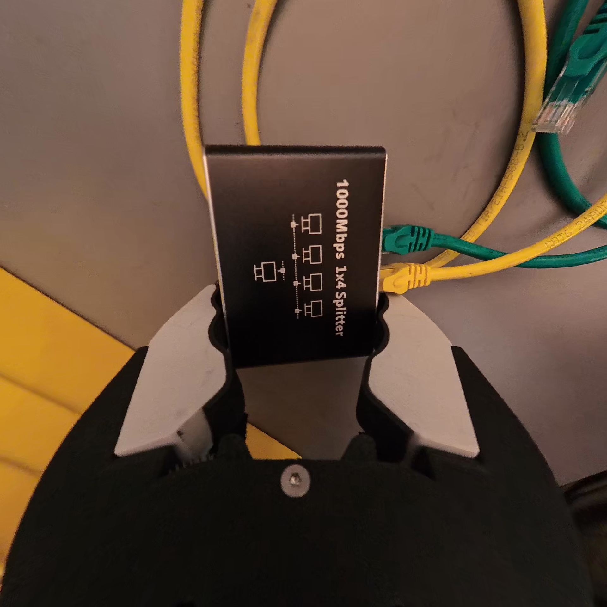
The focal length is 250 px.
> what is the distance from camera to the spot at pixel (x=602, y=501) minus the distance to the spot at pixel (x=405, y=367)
8.2 in.
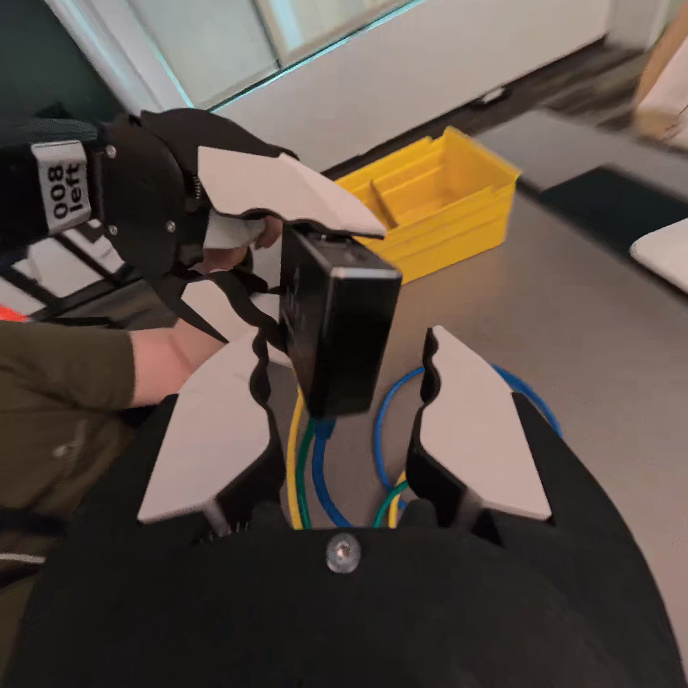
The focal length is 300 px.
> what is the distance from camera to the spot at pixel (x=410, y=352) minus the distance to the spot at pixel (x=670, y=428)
5.4 in.
